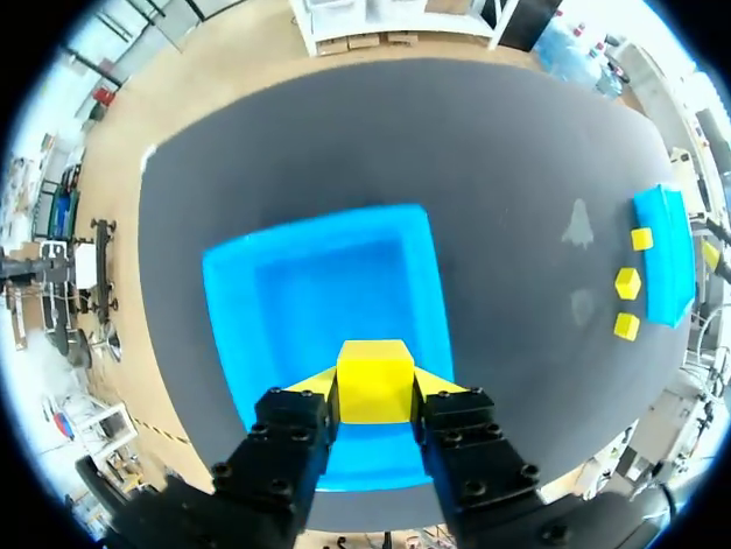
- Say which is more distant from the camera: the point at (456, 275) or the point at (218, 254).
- the point at (456, 275)
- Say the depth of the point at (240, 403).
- 15.8 centimetres
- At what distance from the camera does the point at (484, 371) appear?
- 21.7 centimetres
